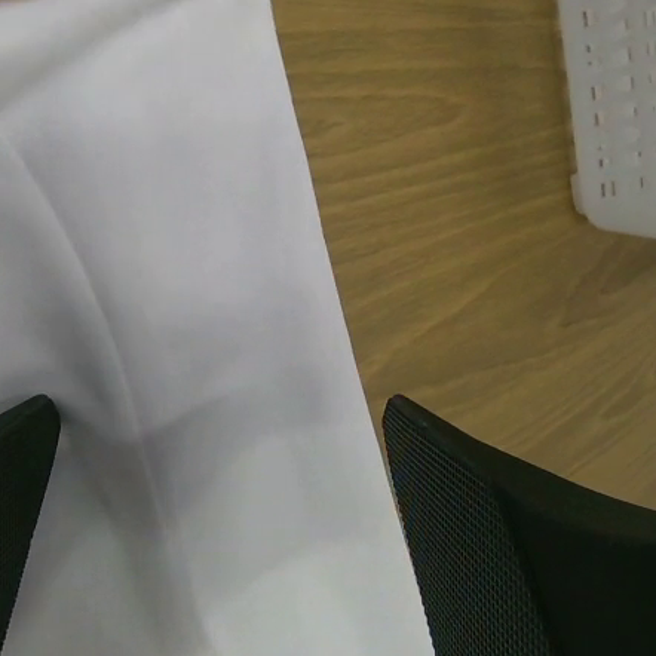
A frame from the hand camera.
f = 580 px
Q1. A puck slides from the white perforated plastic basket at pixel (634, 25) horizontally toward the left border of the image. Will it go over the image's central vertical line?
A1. Yes

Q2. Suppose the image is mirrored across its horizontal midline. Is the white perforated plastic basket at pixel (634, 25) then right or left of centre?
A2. Right

